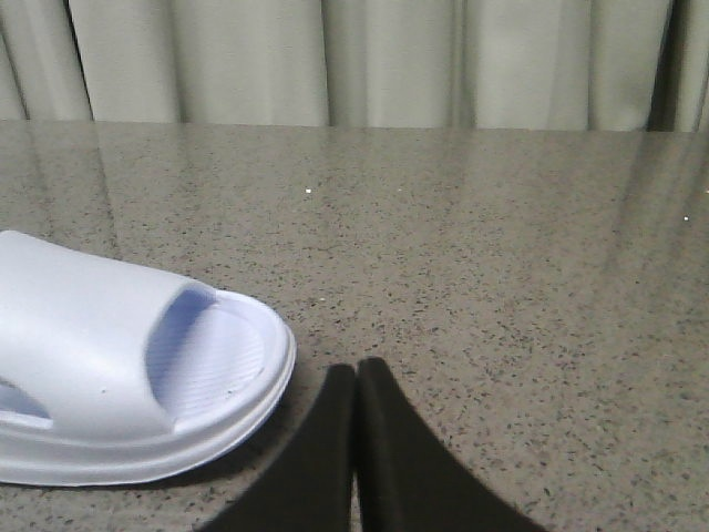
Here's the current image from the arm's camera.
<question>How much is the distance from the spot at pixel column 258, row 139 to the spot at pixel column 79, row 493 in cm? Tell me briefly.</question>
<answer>About 42.6 cm.</answer>
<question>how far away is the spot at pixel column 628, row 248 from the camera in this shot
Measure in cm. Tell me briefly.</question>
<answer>Somewhere near 34.7 cm.</answer>
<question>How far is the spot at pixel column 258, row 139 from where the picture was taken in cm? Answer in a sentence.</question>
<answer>It's roughly 55.8 cm from the lens.</answer>
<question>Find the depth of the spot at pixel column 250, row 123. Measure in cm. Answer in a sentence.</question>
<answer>That's 61.8 cm.</answer>
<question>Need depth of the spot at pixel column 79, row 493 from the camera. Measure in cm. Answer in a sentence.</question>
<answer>I'd say 18.1 cm.</answer>
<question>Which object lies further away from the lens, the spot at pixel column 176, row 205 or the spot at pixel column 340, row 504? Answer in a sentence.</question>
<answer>The spot at pixel column 176, row 205 is deeper.</answer>
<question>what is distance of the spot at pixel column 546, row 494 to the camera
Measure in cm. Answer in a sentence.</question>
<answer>It's 18.2 cm away.</answer>
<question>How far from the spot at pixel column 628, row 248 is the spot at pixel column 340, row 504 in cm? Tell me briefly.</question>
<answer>approx 33.3 cm</answer>
